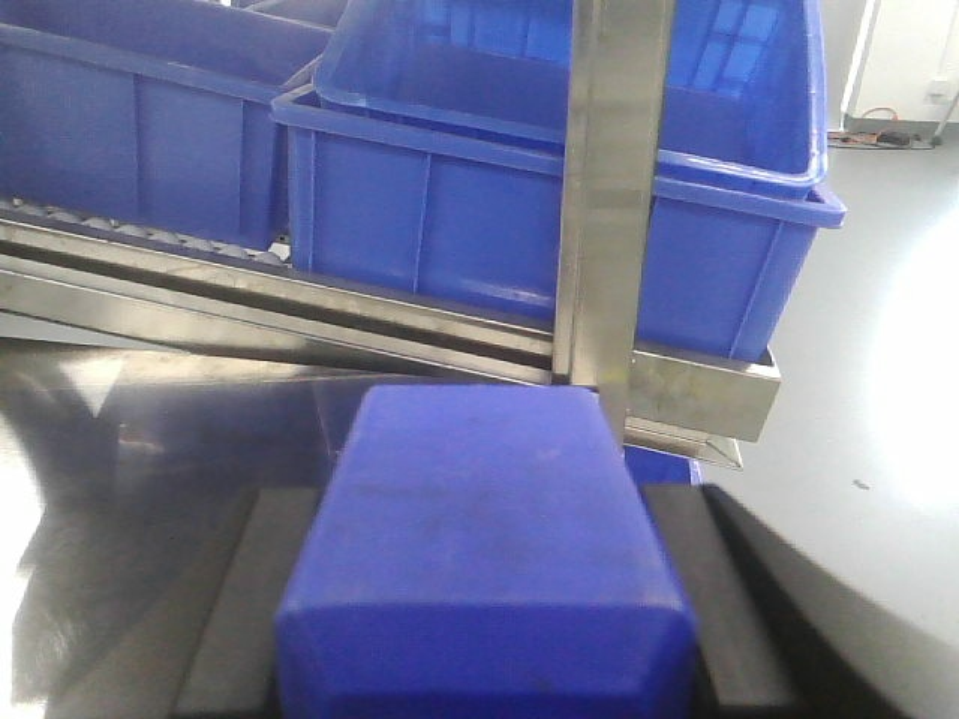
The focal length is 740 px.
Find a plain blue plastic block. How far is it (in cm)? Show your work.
Location: (484, 575)
Edge pixels: (303, 551), (663, 551)
Apparent size = 663 - 303 = 360 px
Physical size ≈ 3.9 cm
Distance = focal length * physical size / apparent size = 740 * 3.9 / 360 = 8.0 cm
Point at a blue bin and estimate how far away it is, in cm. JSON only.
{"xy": [135, 108], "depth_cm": 69.0}
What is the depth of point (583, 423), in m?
0.108
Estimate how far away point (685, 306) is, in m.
0.643
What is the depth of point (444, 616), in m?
0.074
